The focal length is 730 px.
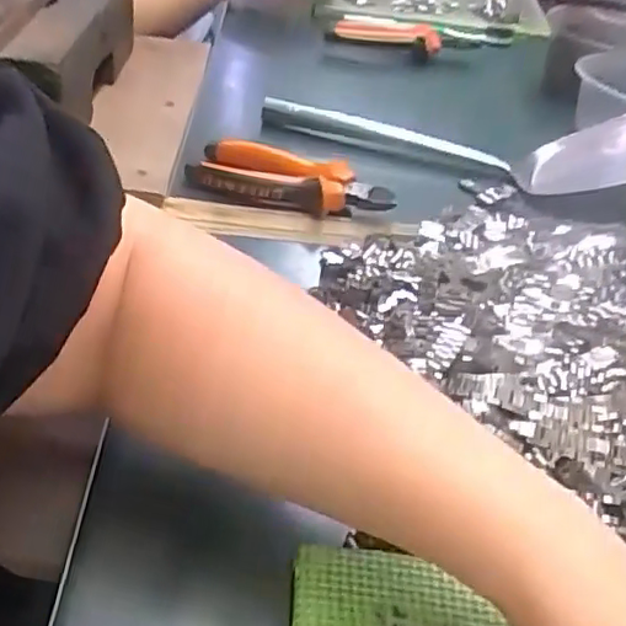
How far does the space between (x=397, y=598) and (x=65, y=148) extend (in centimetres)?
22.3

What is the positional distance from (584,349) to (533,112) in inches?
22.60

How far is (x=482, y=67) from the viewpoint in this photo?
853 millimetres

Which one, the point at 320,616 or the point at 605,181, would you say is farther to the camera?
the point at 605,181

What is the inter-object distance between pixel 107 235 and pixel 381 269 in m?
0.253

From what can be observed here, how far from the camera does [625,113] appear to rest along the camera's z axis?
0.625 meters

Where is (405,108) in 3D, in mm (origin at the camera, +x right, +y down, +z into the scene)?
(107, -243, 910)

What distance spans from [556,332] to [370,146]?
29.7 cm

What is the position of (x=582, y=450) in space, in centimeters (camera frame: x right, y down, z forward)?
(12.5, 6.5, 35.0)

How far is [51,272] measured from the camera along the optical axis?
22.9 cm

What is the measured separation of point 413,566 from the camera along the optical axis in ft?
1.037

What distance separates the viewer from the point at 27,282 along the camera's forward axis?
0.214 m

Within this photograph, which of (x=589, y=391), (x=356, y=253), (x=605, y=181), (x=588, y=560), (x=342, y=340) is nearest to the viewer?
(x=588, y=560)

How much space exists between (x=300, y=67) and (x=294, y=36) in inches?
2.03

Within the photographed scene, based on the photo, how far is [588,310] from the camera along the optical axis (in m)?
0.414

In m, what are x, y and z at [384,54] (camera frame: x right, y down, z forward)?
(0.074, -0.277, 0.824)

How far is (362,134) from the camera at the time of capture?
0.636 metres

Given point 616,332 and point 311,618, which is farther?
point 616,332

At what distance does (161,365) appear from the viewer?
0.880ft

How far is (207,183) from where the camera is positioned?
0.548 m

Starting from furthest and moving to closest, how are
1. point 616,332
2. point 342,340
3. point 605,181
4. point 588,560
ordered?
1. point 605,181
2. point 616,332
3. point 342,340
4. point 588,560

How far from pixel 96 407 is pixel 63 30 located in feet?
1.587
